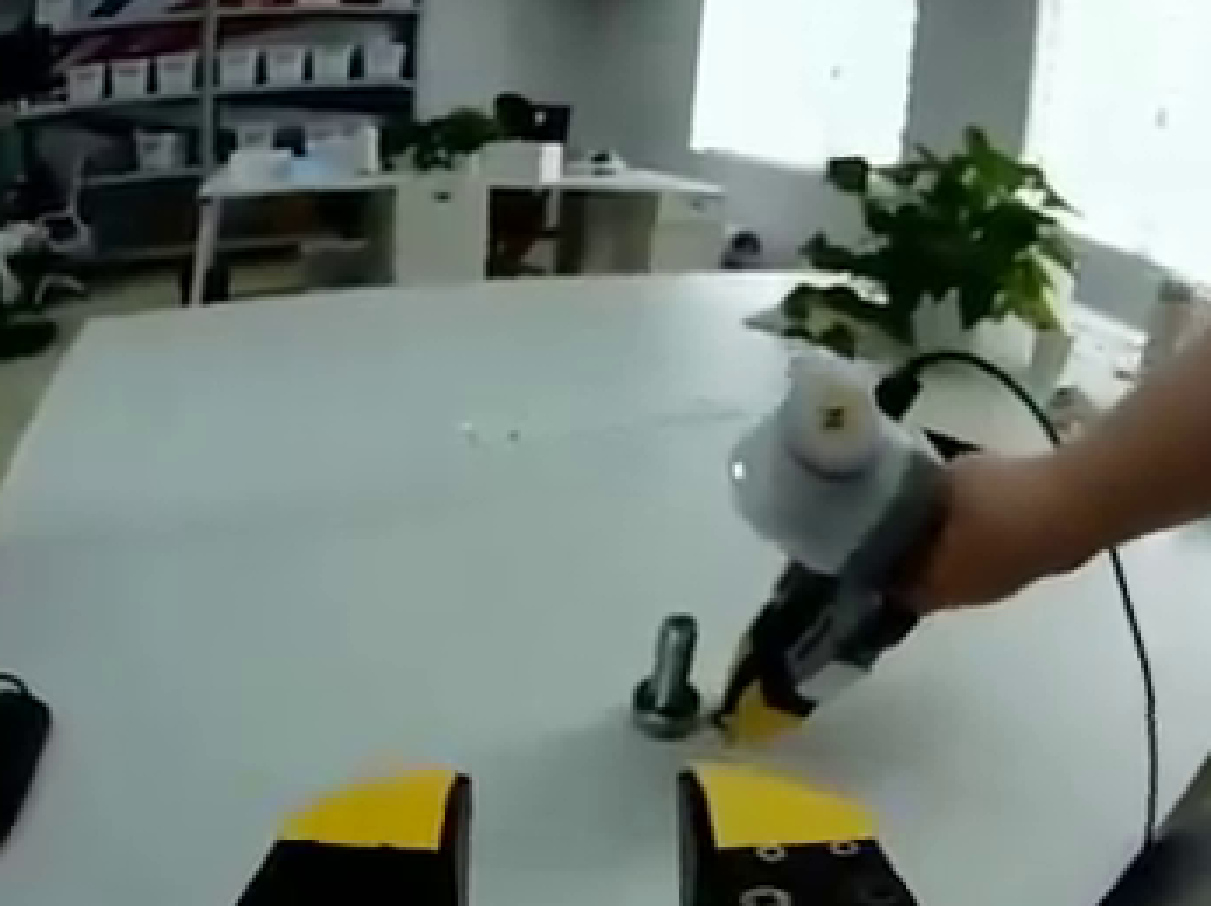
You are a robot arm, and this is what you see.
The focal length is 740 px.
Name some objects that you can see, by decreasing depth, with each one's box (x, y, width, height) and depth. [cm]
white storage bin: [360, 38, 46, 46], 469.5 cm
white storage bin: [312, 42, 45, 42], 451.0 cm
white storage bin: [262, 45, 46, 42], 437.3 cm
white storage bin: [217, 49, 45, 42], 427.9 cm
green potted plant: [382, 108, 122, 63], 319.3 cm
white desk: [189, 161, 535, 143], 296.9 cm
green potted plant: [780, 129, 294, 228], 92.6 cm

